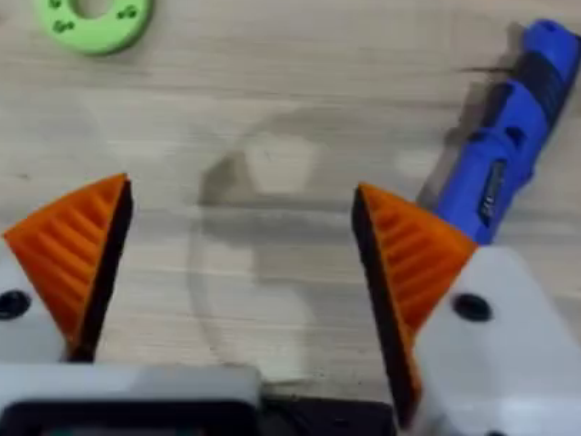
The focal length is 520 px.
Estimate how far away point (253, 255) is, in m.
0.429
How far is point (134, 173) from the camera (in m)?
0.430
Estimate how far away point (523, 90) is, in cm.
37.8
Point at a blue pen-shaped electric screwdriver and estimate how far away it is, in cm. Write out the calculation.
Position in the image: (508, 136)
Edges: (483, 113), (542, 146)
Span in pixels = √((542 − 483)² + (146 − 113)²) = 68 px
True span ≈ 4.7 cm
Distance from the camera = focal length × true span / span in pixels = 520 × 4.7 / 68 = 35.9 cm
